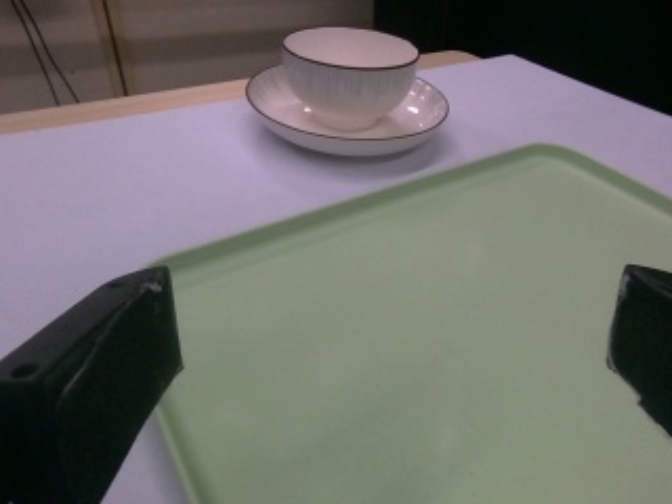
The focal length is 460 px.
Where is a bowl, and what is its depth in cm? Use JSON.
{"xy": [351, 51], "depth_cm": 41.9}
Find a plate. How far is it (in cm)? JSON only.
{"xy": [311, 137], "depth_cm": 34.5}
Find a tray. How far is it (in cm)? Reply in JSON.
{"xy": [397, 379], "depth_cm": 21.3}
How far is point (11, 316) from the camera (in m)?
0.222
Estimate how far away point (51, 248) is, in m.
0.261
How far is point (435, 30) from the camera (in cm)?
128.9
